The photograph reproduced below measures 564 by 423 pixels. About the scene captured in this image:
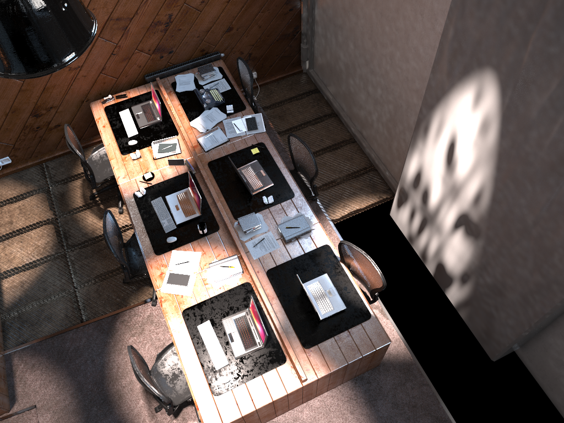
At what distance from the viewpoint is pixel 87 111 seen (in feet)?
20.3

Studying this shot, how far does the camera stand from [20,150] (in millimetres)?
6196

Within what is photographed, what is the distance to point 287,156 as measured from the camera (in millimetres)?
6361

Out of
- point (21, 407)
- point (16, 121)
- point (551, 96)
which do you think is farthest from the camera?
point (16, 121)

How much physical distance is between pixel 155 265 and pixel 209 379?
1248mm

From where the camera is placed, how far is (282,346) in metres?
4.28

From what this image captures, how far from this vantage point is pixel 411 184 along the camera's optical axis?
16.1 feet

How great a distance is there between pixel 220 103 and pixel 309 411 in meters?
3.56

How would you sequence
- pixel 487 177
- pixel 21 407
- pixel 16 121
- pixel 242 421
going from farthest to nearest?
pixel 16 121 > pixel 21 407 > pixel 242 421 > pixel 487 177

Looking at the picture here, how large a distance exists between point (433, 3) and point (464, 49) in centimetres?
87

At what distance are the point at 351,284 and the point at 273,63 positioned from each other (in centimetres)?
371

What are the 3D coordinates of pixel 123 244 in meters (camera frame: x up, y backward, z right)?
(-0.35, -5.17, -1.68)

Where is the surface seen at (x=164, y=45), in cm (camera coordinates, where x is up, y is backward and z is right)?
(201, -593, -142)

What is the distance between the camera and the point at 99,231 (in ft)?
19.2

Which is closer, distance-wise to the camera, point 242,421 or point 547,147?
point 547,147

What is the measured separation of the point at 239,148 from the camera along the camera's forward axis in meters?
5.50

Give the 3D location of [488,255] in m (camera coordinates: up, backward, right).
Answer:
(-0.37, -4.13, 1.74)

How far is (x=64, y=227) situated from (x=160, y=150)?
1.58m

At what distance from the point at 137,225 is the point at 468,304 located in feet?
11.2

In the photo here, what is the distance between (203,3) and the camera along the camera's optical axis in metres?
5.71

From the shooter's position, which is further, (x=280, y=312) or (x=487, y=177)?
(x=280, y=312)

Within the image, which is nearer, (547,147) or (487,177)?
(547,147)

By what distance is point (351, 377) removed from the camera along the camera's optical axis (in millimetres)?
4739
